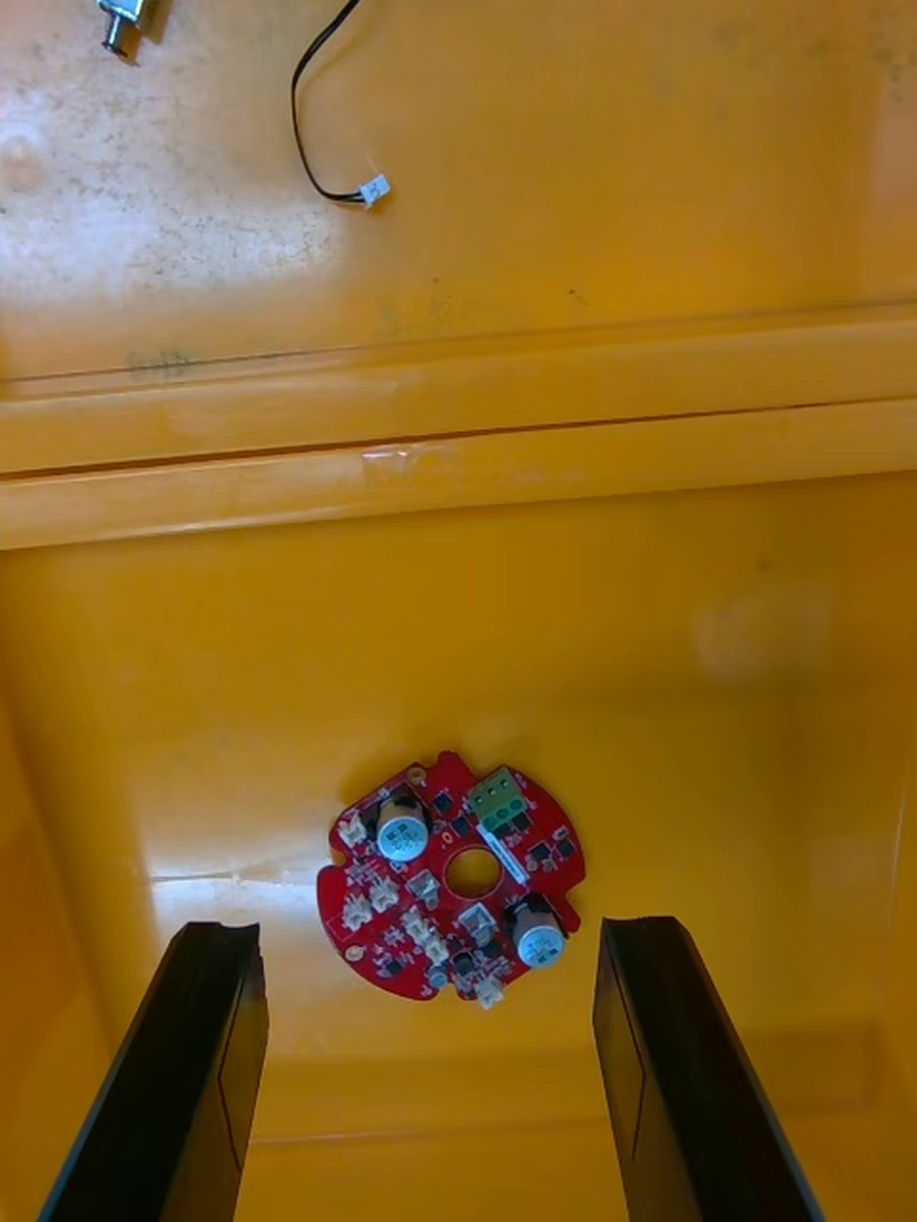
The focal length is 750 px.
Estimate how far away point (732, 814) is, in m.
0.259
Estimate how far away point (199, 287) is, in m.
0.208
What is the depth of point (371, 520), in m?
0.228
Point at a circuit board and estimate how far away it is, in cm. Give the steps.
Position in the image: (451, 877)
Edges: (346, 962), (557, 804)
Size in the image = sqrt((557 - 346)^2 + (962 - 804)^2) = 264 px
Physical size: about 9.1 cm
Depth = focal length * physical size / size in the image = 750 * 9.1 / 264 = 25.9 cm
